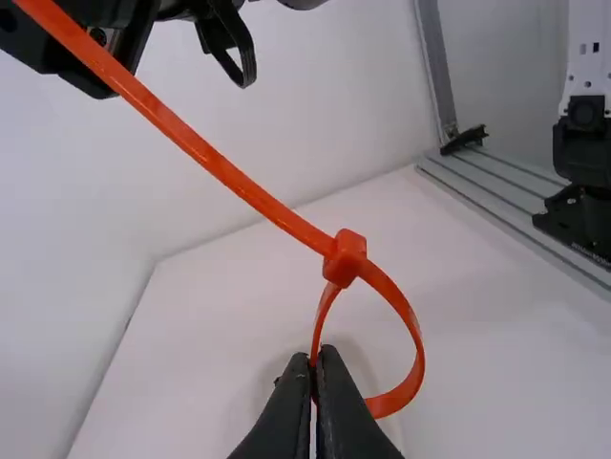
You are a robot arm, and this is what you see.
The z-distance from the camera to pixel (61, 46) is 0.132 m.
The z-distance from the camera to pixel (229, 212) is 0.919 m.
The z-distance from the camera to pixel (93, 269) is 0.696 m.
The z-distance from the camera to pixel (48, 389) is 0.500 m.
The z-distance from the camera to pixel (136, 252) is 0.877 m.
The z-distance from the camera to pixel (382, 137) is 0.891 m.
